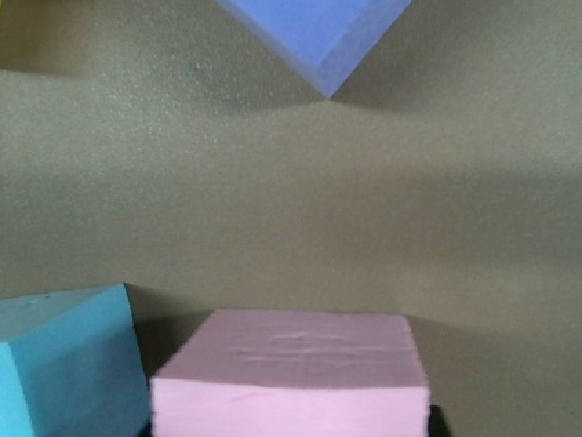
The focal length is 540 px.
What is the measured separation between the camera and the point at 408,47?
0.17 meters

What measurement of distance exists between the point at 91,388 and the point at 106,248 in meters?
0.05

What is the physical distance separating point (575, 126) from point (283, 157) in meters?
0.09

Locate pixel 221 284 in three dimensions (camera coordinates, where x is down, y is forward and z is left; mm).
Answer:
(22, 180, 23)

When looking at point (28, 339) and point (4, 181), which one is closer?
point (28, 339)

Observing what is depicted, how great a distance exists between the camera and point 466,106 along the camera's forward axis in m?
0.17

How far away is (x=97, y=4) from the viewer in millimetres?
176

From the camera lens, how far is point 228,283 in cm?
18.0

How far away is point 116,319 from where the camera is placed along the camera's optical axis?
0.17 meters

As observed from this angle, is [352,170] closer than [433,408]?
No

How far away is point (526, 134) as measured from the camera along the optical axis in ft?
0.54

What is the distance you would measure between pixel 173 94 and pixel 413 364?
0.366 feet

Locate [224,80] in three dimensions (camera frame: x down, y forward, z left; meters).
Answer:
(-0.043, 0.173, 0.021)

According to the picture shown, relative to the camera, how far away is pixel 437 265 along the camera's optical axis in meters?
0.17

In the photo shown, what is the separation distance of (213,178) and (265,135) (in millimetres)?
22

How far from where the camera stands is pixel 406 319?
0.17 metres

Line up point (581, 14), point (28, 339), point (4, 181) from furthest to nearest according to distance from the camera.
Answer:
point (4, 181) > point (581, 14) > point (28, 339)

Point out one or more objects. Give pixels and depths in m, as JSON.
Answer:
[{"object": "pink block", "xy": [287, 432], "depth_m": 0.119}, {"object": "blue block", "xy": [6, 392], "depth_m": 0.128}]
